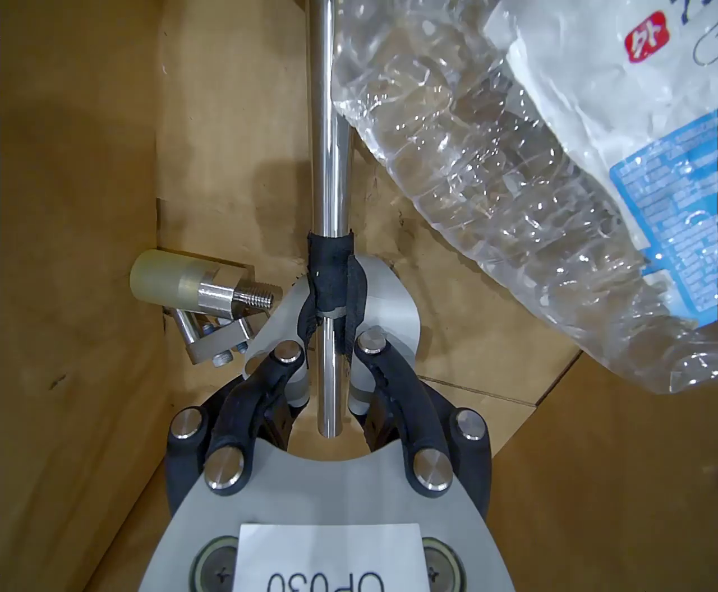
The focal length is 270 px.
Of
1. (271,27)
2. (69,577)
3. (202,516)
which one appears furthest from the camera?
(69,577)

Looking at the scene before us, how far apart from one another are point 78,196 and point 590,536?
243 mm

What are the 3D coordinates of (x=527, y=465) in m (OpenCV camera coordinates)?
(0.110, 0.100, 0.151)

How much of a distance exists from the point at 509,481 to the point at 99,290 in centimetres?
23.8

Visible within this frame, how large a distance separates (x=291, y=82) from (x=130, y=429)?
0.599 feet

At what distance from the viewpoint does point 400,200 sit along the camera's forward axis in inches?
4.39

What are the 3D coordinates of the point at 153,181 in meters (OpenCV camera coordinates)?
(-0.079, -0.048, 0.114)

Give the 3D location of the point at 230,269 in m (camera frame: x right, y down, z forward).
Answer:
(-0.051, -0.011, 0.125)

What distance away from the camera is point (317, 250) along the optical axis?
0.363 ft

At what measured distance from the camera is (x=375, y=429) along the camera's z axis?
0.267 ft

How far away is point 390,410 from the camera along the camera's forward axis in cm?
7.3

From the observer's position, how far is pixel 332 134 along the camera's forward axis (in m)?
0.094

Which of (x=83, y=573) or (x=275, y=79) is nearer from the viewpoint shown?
(x=275, y=79)

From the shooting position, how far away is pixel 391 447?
64 mm

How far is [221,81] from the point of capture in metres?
0.095

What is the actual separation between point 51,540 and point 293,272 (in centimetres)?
15.0

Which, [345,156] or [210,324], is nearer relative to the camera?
[345,156]

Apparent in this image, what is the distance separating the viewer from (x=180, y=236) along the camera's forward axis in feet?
0.405

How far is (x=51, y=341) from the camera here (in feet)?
0.292

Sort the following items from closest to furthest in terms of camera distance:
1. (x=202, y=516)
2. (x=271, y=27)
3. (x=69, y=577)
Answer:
1. (x=202, y=516)
2. (x=271, y=27)
3. (x=69, y=577)

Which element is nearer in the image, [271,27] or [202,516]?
[202,516]
